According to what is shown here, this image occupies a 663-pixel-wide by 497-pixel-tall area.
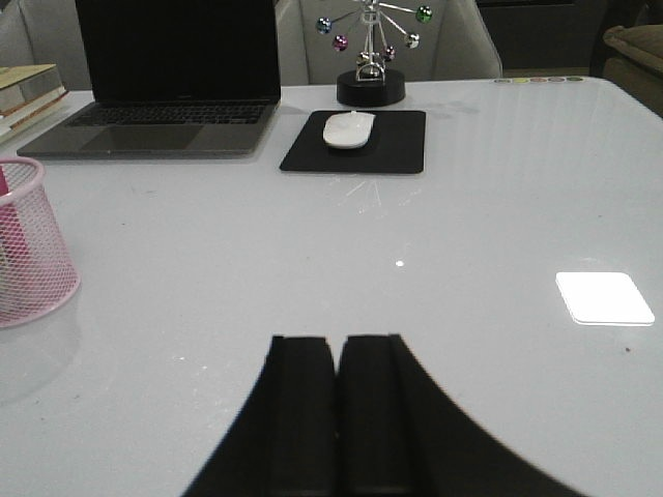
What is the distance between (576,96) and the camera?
0.750 meters

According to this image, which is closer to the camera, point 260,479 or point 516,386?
point 260,479

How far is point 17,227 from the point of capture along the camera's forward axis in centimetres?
35.1

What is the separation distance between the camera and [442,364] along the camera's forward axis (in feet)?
1.060

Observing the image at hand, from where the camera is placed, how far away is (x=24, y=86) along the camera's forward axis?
731 mm

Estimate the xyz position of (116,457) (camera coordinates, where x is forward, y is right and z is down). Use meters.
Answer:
(0.280, -0.115, 0.120)

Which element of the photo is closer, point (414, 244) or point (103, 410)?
point (103, 410)

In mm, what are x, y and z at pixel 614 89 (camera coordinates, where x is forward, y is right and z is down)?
(769, 428, -220)

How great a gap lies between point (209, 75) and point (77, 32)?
558 mm

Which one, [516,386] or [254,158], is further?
[254,158]

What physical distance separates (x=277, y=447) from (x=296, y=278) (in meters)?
0.329

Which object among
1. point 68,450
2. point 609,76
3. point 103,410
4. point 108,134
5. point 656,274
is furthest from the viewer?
point 609,76

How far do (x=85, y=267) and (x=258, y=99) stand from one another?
1.411 feet

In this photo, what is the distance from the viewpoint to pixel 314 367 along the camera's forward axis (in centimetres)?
10.2

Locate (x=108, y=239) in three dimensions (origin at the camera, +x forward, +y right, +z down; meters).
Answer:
(0.475, -0.204, 0.003)

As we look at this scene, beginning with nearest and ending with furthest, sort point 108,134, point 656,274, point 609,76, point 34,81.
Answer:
point 656,274 < point 108,134 < point 34,81 < point 609,76

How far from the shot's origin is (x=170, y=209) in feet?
1.700

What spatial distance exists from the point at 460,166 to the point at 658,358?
30.1cm

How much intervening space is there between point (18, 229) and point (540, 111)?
2.095 ft

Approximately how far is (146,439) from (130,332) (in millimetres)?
97

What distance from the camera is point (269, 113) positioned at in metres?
0.729

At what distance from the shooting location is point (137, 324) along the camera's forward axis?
0.372m

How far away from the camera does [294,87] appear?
2.837ft
